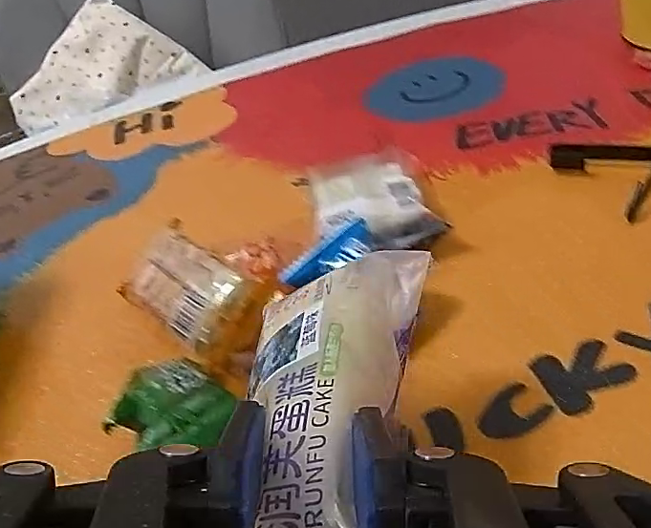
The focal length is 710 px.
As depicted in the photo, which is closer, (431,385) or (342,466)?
(342,466)

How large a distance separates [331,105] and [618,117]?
19.5cm

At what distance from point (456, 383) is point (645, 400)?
76mm

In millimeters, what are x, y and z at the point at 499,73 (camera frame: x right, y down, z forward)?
(119, -130, 467)

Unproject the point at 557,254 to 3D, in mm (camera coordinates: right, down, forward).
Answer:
(108, -4, 320)

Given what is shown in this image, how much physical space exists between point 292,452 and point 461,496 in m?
0.05

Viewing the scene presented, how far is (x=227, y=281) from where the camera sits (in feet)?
0.97

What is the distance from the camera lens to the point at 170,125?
0.52m

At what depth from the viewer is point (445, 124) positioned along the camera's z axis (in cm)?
43.1

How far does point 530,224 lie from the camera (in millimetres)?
341

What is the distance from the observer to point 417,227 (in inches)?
13.04

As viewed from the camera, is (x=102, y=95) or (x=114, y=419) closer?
(x=114, y=419)

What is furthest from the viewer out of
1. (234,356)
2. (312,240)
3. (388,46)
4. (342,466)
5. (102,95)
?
(102,95)

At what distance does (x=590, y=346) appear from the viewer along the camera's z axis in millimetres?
275

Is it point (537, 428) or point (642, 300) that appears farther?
point (642, 300)

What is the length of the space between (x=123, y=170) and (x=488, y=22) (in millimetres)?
306

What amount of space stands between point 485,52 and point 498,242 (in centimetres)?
21.7

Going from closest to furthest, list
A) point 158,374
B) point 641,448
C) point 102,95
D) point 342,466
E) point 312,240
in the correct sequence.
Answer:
point 342,466 < point 641,448 < point 158,374 < point 312,240 < point 102,95

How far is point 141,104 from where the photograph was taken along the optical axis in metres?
0.57

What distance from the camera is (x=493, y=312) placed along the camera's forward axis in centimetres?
30.2

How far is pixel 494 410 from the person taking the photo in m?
0.26

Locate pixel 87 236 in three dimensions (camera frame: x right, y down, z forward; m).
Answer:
(-0.148, -0.017, 0.427)

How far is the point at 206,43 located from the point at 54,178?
0.61 meters
